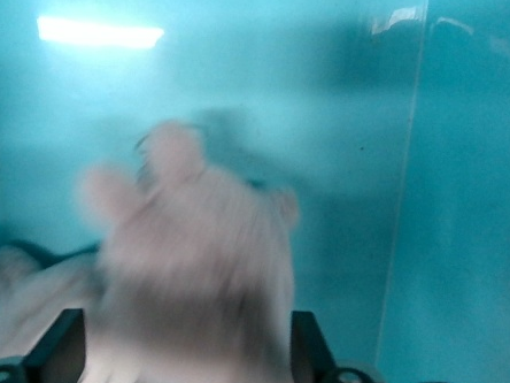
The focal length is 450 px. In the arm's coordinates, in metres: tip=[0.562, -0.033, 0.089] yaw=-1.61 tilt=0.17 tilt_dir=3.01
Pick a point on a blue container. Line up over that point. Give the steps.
Blue container: pixel (370, 52)
Where the gripper would land: (187, 343)
Gap right in the image ≈ 0.088 m
Gap up in the image ≈ 0.103 m
Image right, in the arm's axes = (cos(yaw), sin(yaw)) = (cos(-1.61), sin(-1.61)) = (-0.039, -0.999)
Image up, in the arm's axes = (-sin(yaw), cos(yaw)) = (0.999, -0.039)
Move = gap right * image right + gap up * image up = 0.088 * (-0.039, -0.999) + 0.103 * (0.999, -0.039) = (0.099, -0.092) m
Goal = tip + move = (0.562, -0.033) + (0.099, -0.092) = (0.661, -0.125) m
Distance to move = sqrt(0.099^2 + (-0.092)^2) = 0.135 m
Lined up to begin with (within 0.02 m)? 0.135 >= 0.02, so no
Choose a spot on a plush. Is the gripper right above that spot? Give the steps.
Plush: pixel (184, 291)
Where the gripper would land: (187, 343)
Gap right in the image ≈ 0.000 m
Gap up in the image ≈ 0.020 m
Image right, in the arm's axes = (cos(yaw), sin(yaw)) = (cos(-1.61), sin(-1.61)) = (-0.039, -0.999)
Image up, in the arm's axes = (-sin(yaw), cos(yaw)) = (0.999, -0.039)
Move = gap right * image right + gap up * image up = 0.000 * (-0.039, -0.999) + 0.020 * (0.999, -0.039) = (0.020, -0.001) m
Goal = tip + move = (0.562, -0.033) + (0.020, -0.001) = (0.582, -0.034) m
Distance to move = sqrt(0.020^2 + (-0.001)^2) = 0.02002 m
Lined up (within 0.02 m)? 0.02002 >= 0.02, so no
